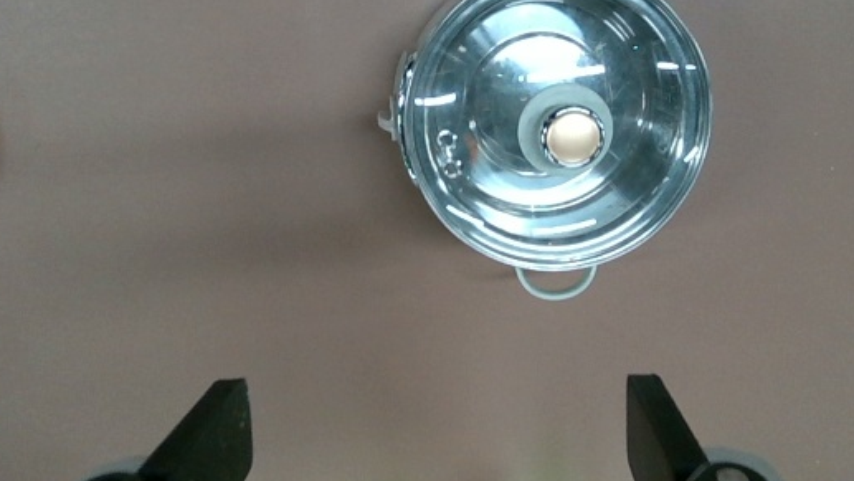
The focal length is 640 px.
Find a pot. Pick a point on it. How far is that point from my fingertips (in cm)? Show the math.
Where the fingertips would meet: at (439, 387), depth ≈ 16.4 cm
Pot: at (549, 119), depth ≈ 44.7 cm
Ahead = object depth − fingertip depth = 44.7 − 16.4 = 28.3 cm
Right of the fingertips ≈ 5.8 cm
Down from the fingertips ≈ -8.4 cm
Total distance = √(ahead² + right² + down²) = √(28.3² + 5.8² + (-8.4)²) = 30.1 cm
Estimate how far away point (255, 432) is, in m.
0.68
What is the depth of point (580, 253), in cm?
52.6
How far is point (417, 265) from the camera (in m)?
0.65
